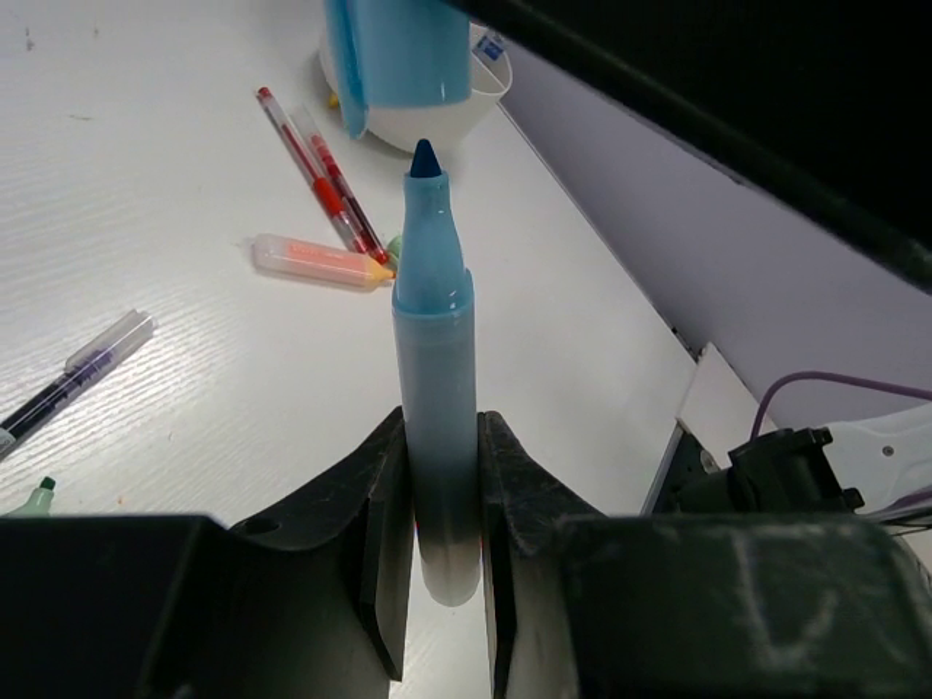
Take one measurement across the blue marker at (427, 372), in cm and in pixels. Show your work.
Physical size ≈ 1.3 cm
Opposite edges: (400, 374), (473, 371)
Size in the image = √((473 - 400)² + (374 - 371)²) = 73 px
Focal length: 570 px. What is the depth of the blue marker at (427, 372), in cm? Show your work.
Distance = focal length · physical size / size in the image = 570 · 1.3 / 73 = 10.2 cm
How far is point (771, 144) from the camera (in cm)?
6.0
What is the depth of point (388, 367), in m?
0.387
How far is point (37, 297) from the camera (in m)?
0.268
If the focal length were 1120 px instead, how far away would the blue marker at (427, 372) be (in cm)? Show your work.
Distance = focal length · physical size / size in the image = 1120 · 1.3 / 73 = 19.9 cm
